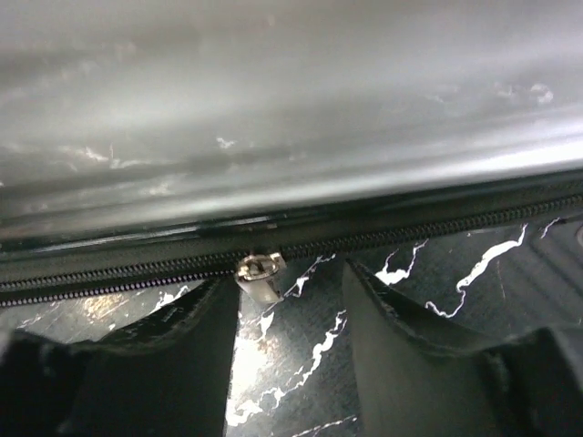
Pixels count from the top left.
closest between the spot at pixel (178,368) and the spot at pixel (314,319): spot at pixel (178,368)
larger camera distance the spot at pixel (173,327) or the spot at pixel (354,401): spot at pixel (354,401)
the spot at pixel (424,260) z-depth (mm): 229
the spot at pixel (281,360) distance from viewpoint (mm): 227
the spot at pixel (518,263) observed depth (mm): 225
